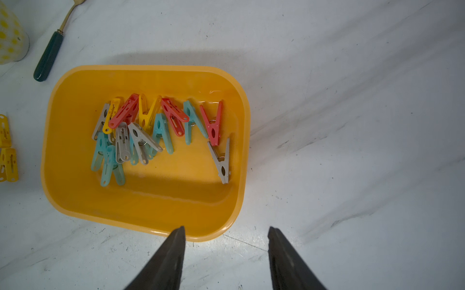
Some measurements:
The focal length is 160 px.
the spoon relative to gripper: 0.30 m left, then 0.09 m up, then 0.24 m forward
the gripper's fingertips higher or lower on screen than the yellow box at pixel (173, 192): lower
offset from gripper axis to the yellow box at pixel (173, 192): 0.08 m left, then 0.07 m down
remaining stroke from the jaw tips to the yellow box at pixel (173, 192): 0.12 m
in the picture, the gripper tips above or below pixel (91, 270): above
